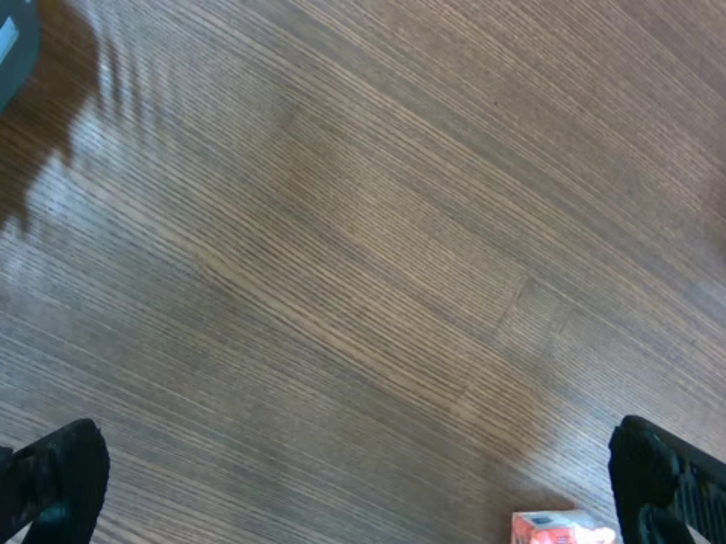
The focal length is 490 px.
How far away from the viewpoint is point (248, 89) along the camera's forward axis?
10.01 inches

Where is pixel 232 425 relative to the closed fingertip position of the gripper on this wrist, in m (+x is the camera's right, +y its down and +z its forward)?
(-0.065, 0.044, 0.154)

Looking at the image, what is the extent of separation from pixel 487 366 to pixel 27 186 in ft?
0.84

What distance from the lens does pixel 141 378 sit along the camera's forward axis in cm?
23.8

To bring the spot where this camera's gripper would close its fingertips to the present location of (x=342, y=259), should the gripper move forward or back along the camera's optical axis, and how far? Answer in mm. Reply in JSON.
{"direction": "forward", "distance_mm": 171}

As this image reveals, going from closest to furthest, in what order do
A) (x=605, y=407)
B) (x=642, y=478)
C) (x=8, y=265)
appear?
(x=642, y=478)
(x=8, y=265)
(x=605, y=407)

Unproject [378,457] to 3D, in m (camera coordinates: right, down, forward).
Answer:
(0.009, 0.102, 0.269)

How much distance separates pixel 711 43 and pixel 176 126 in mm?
356

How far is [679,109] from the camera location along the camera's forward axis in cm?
32.8

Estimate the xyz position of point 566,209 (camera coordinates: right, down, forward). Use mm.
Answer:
(126, -39, 303)

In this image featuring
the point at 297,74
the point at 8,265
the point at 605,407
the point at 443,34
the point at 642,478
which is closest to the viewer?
the point at 642,478

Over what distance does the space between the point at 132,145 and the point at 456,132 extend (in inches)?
6.85

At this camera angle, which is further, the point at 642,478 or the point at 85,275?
the point at 85,275

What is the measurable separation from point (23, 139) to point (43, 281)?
0.220 feet

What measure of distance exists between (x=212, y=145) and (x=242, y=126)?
0.061 feet

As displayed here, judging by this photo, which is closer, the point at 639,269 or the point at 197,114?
the point at 197,114

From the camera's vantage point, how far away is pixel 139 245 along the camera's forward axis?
23.9 cm

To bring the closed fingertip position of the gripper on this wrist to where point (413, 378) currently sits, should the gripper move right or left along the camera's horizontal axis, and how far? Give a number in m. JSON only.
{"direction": "right", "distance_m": 0.030}

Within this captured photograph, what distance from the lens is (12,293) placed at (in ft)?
0.74

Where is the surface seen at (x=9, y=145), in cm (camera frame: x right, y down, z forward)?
(-16.4, -5.9, 22.5)

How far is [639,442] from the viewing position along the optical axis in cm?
8.5

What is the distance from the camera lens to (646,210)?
1.048 feet

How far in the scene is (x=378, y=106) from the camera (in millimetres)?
273

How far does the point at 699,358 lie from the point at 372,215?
24.6 centimetres

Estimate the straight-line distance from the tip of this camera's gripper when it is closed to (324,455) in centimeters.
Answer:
17.9

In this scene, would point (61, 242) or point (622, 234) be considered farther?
point (622, 234)

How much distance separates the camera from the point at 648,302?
31.8cm
